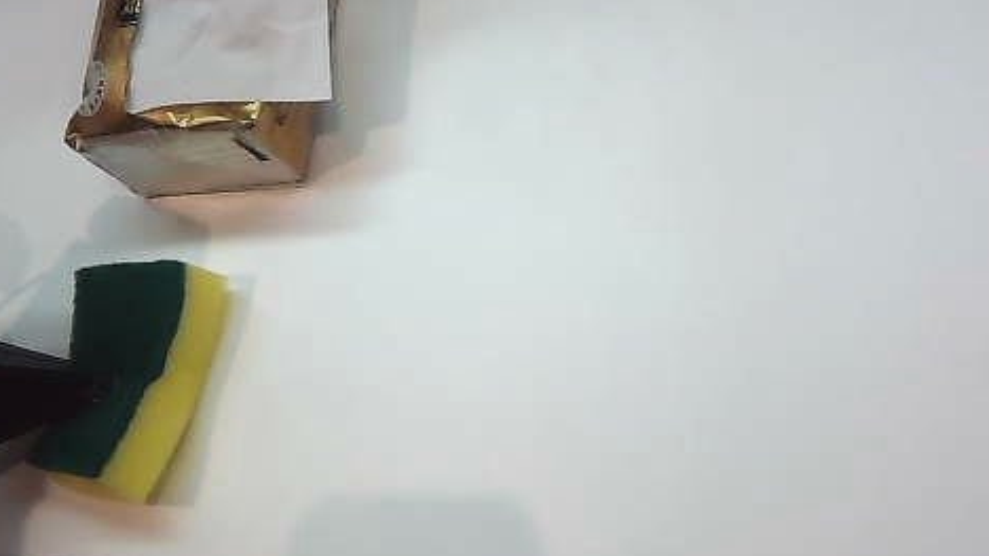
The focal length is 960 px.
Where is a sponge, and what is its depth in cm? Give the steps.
Location: (148, 320)
Opposite edges: (101, 488), (159, 261)
Apparent size = sqrt((159 - 101)^2 + (488 - 261)^2) = 234 px
Physical size ≈ 10.1 cm
Distance from the camera = focal length * physical size / apparent size = 960 * 10.1 / 234 = 41.4 cm
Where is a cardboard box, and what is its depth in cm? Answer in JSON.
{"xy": [248, 142], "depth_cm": 39.8}
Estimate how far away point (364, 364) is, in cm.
39.0
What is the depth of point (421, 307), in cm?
38.4
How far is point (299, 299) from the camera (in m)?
0.414
